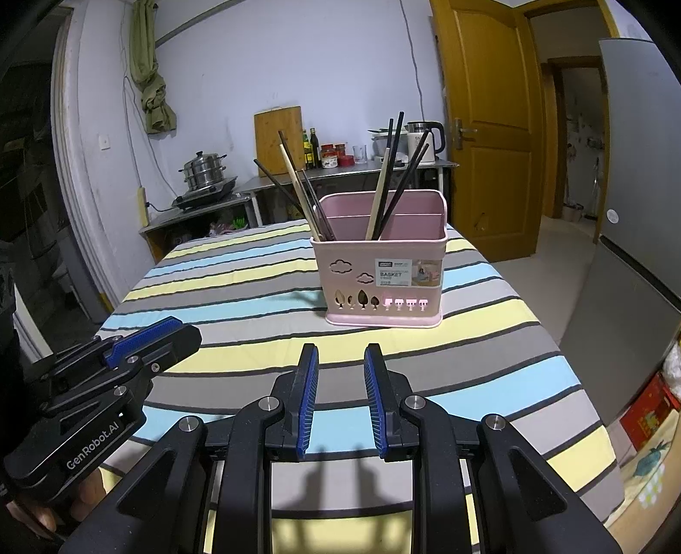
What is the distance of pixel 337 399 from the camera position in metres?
0.229

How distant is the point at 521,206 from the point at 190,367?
6.507ft

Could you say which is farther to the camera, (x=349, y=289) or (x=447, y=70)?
(x=447, y=70)

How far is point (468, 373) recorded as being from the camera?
0.749ft

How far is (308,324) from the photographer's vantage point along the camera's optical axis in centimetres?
33.1

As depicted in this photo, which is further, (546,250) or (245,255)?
(546,250)

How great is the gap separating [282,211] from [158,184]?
2.976ft

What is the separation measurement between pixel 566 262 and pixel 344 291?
2237mm

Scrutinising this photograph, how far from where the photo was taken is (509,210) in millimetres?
1499

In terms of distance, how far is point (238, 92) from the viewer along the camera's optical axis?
1.331 meters

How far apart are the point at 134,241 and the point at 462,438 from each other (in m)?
1.658

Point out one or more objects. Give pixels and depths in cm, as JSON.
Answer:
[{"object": "pink utensil basket", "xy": [384, 280], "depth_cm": 28.3}, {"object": "striped tablecloth", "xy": [237, 289], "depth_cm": 43.3}]

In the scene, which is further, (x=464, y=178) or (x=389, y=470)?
(x=464, y=178)

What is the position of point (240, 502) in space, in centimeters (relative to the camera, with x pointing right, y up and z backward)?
(-2.2, -4.9, -3.9)

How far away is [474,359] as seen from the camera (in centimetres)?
24.2

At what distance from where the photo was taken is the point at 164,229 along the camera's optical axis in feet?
4.564

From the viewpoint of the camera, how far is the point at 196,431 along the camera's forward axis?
0.060 metres

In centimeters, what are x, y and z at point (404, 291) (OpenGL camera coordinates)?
(7.0, -1.5, -28.5)
